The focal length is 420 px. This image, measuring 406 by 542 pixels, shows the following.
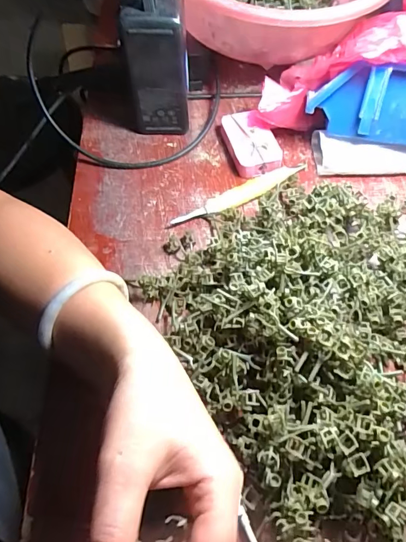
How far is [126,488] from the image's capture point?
0.20 metres

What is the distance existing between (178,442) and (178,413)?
0.02 meters

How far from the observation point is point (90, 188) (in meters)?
0.41

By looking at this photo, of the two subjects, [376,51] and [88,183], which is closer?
[376,51]

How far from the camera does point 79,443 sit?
12.35 inches

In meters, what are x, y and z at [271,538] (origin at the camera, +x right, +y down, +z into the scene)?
(0.044, 0.170, 0.279)

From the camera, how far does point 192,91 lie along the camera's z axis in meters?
0.46

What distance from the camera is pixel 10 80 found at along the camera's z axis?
0.91m

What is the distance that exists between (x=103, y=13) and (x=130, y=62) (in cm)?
124.1

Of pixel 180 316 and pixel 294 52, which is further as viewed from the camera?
pixel 294 52

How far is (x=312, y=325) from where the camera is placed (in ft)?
0.93

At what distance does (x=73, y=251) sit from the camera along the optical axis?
1.048ft

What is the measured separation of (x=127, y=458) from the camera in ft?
0.67

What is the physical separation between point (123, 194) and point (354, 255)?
0.743ft

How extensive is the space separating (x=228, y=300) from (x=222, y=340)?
0.098 feet

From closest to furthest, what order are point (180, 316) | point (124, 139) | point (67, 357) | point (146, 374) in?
point (146, 374)
point (67, 357)
point (180, 316)
point (124, 139)

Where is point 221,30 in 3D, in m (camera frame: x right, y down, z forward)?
(0.017, -0.223, 0.368)

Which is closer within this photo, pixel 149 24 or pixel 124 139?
pixel 149 24

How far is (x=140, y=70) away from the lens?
1.194ft

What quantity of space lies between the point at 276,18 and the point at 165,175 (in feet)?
0.58

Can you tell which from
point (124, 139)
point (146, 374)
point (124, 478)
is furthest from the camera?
point (124, 139)

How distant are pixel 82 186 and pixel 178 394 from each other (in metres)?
0.26

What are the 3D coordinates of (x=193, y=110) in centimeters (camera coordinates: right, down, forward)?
(-1.1, -18.3, 46.0)
